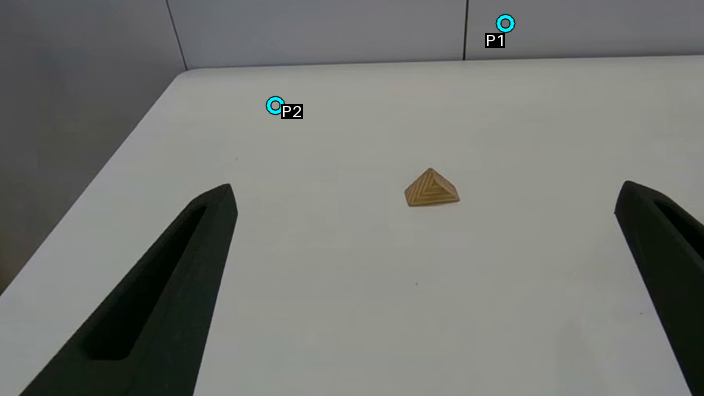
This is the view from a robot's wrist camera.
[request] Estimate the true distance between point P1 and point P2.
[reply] About 32.9 centimetres
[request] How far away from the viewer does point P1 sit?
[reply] About 68.1 centimetres
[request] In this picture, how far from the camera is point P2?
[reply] About 63.6 centimetres
